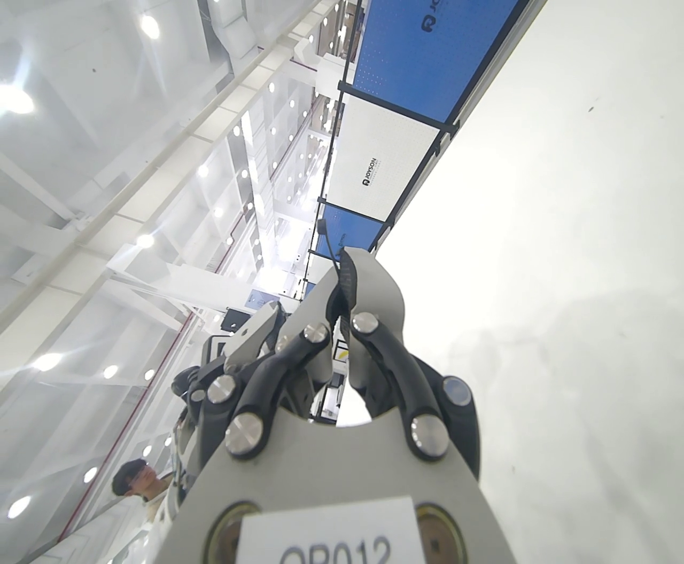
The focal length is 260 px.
Relative to the camera, the point at [344, 207] sits at a depth of 3.18 m.
The point at [258, 174] has a depth from the camera of 8.35 m.
The distance from the camera to the point at [100, 294] is 5.68 m.
The distance separating the point at [258, 174] and the point at [296, 101] is roughly 3.18 m.
Measured point to point, the point at [427, 58] and the point at [344, 207] are 1.69 m apart.
The point at [208, 217] is at a depth of 7.60 m.
From the camera's viewpoint, the closer of the point at [296, 101] and the point at [427, 58] is the point at [427, 58].
